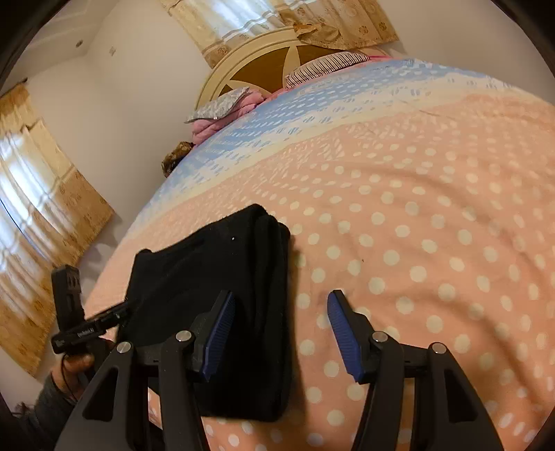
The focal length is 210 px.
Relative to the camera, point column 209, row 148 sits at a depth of 896 mm.
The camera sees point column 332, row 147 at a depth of 249 mm.
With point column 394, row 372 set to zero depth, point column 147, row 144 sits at 1775 mm.
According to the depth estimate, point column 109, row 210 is 1315 mm from the camera.
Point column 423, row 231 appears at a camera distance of 103 mm.
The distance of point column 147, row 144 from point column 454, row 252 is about 2537 mm.
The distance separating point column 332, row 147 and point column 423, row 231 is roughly 184 mm.
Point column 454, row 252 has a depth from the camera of 86 mm.
